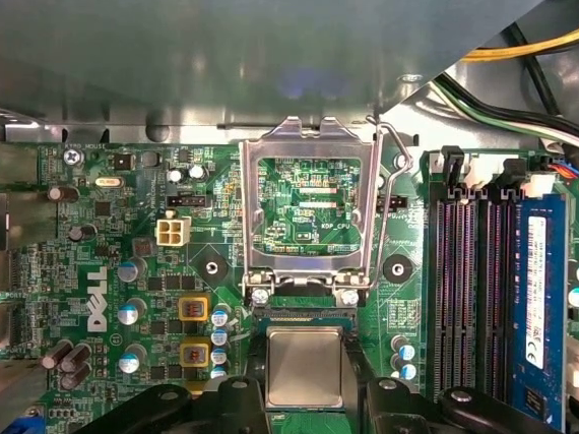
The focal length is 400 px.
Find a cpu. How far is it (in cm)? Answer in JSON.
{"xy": [305, 368], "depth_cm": 15.4}
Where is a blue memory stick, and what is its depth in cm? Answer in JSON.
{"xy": [534, 295], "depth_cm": 14.4}
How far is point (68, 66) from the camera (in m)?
0.089
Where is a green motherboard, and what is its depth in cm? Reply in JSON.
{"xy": [109, 255], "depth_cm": 16.1}
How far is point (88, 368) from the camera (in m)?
0.161
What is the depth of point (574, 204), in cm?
16.4
